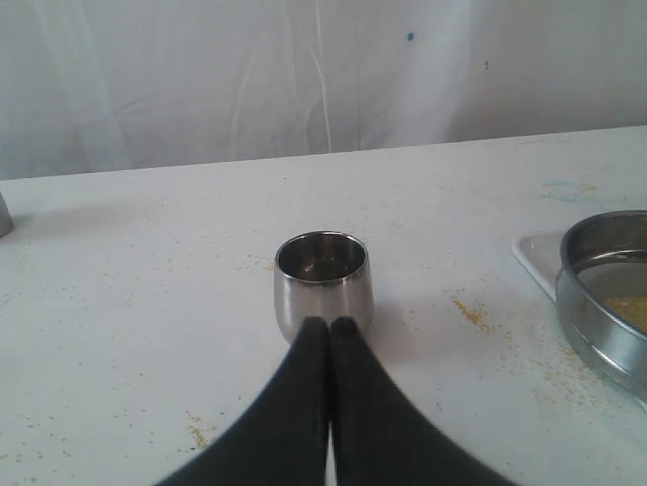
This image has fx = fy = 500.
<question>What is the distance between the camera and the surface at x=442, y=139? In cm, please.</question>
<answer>The surface at x=442, y=139 sits about 78.9 centimetres away.</answer>
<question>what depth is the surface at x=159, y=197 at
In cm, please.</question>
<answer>Somewhere near 64.2 centimetres.</answer>
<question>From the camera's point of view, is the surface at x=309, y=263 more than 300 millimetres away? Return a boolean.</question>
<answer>true</answer>
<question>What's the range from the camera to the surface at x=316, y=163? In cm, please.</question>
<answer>Roughly 69.8 centimetres from the viewpoint.</answer>
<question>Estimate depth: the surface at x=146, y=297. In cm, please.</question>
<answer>44.8 centimetres from the camera.</answer>
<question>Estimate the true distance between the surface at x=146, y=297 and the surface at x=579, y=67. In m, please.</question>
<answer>Somewhere around 0.679 metres.</answer>
